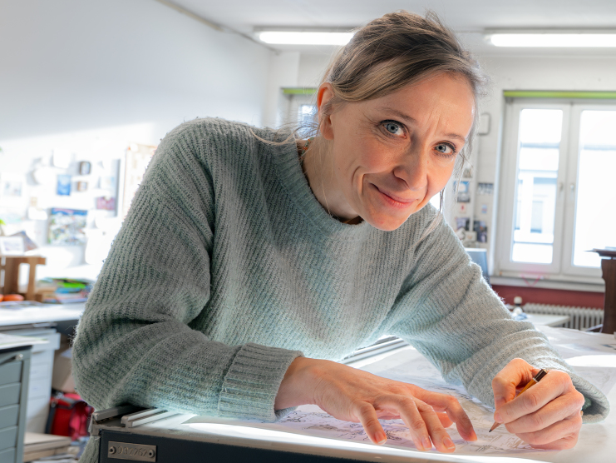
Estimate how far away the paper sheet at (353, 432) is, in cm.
68.5
